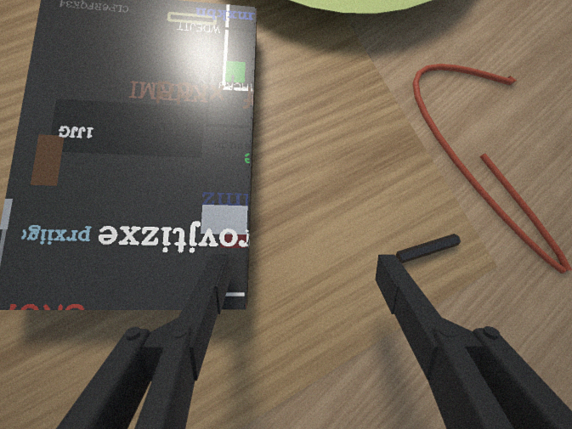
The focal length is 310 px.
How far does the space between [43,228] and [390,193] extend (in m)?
0.205

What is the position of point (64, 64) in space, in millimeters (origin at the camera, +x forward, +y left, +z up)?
(179, 129, 87)

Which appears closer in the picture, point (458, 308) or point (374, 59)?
point (458, 308)

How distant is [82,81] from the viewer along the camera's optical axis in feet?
0.586

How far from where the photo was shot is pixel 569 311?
20.7 centimetres

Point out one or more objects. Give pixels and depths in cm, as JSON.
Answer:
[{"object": "book", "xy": [129, 155], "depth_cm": 17.4}]

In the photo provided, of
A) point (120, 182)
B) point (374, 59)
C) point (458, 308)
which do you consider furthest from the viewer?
point (374, 59)

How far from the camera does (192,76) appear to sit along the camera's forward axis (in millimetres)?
185

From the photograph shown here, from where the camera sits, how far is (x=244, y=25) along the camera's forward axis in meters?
0.194

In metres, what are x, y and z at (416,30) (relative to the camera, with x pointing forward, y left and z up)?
(0.235, -0.100, 0.142)

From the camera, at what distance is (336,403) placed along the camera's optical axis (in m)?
0.185

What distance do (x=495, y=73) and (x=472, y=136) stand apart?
5.8cm

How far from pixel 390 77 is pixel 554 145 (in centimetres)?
13.4

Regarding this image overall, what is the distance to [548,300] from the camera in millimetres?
207

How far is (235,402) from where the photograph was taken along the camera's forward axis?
180 millimetres

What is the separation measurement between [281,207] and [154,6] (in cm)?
14.8

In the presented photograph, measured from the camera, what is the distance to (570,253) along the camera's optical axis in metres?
0.214

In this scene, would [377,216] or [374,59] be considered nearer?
[377,216]
